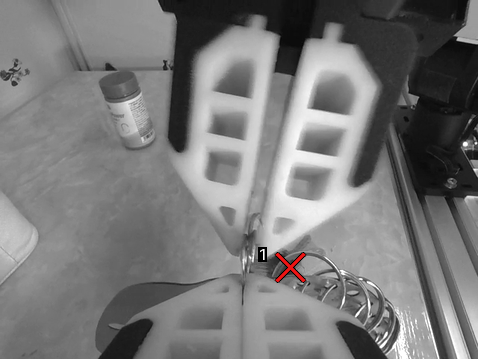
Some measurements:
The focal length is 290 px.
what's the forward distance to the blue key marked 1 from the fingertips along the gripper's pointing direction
About 13.4 centimetres
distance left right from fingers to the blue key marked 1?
4.5 centimetres to the right
